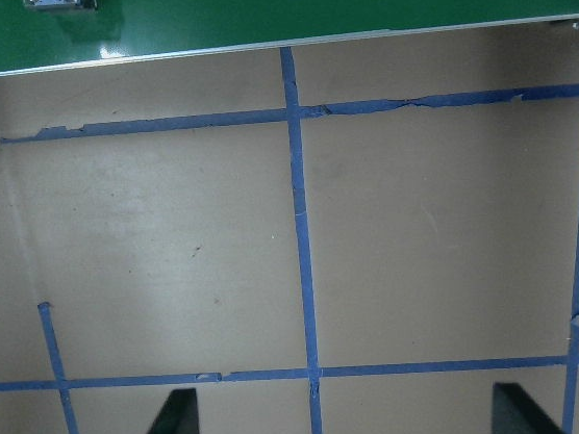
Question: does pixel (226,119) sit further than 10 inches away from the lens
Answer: Yes

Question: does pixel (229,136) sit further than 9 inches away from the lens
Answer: Yes

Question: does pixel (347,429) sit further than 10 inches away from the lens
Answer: Yes

